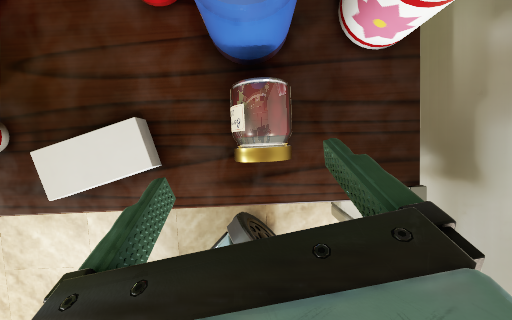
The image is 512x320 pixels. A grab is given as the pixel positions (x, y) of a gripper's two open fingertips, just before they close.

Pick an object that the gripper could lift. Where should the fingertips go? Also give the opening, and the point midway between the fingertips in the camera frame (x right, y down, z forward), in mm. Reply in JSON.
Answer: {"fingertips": [[91, 128], [113, 188]], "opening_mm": 90, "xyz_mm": [-220, -1, 308]}

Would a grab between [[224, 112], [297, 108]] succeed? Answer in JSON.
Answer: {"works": true}

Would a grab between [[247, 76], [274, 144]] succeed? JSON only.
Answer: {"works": false, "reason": "blocked"}

